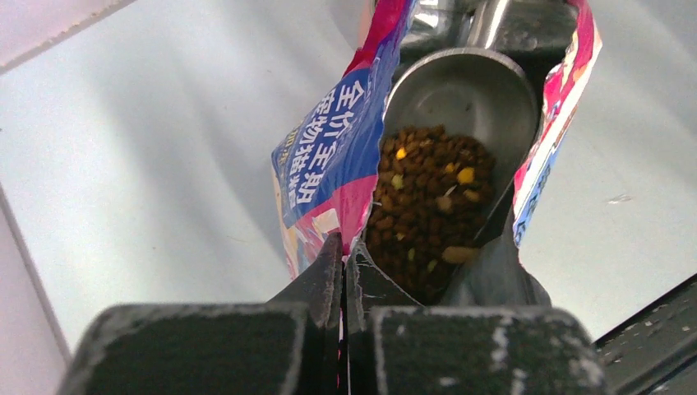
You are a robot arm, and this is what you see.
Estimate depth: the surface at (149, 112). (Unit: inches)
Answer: 18.7 inches
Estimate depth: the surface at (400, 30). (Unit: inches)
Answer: 6.1 inches
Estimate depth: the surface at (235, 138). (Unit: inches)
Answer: 18.1 inches
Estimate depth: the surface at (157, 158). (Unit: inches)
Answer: 18.2 inches
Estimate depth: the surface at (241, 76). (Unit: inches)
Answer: 18.8 inches
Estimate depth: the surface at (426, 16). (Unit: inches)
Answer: 6.9 inches
